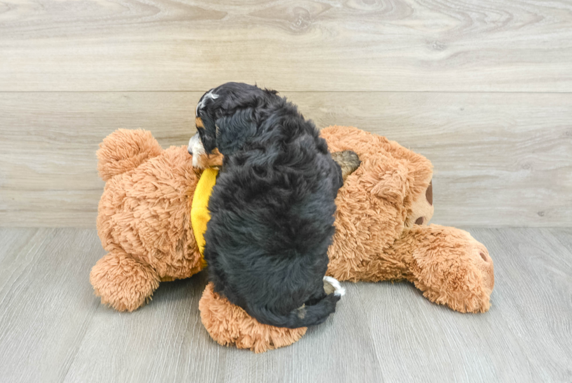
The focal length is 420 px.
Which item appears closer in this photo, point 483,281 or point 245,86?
point 245,86

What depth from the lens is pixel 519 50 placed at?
3.16 ft

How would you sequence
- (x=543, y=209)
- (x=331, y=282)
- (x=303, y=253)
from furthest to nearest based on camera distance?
(x=543, y=209), (x=331, y=282), (x=303, y=253)

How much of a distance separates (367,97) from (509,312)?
54 cm

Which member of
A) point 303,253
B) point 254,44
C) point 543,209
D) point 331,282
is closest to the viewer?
point 303,253

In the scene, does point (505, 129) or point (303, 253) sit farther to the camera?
point (505, 129)

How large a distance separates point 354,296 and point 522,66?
26.1 inches

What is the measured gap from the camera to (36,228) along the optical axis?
1.12 m

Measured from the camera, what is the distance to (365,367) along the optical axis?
0.68m

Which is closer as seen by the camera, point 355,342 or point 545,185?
point 355,342

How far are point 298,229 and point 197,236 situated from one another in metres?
0.22

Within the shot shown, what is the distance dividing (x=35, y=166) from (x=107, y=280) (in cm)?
47

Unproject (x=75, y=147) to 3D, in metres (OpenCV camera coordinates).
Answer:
(-0.52, -0.11, 1.03)

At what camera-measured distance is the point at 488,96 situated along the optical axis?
997 mm

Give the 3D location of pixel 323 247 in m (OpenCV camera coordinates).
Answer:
(0.06, 0.09, 0.66)

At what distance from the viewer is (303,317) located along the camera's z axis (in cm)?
69

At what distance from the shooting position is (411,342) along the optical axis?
74 centimetres

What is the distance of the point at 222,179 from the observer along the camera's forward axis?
25.5 inches

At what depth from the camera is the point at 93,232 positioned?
110cm

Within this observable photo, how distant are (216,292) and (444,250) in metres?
0.45

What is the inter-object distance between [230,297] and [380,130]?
0.56 m

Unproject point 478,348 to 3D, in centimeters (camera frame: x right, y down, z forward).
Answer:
(33, 27, 73)

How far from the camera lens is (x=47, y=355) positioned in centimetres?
71
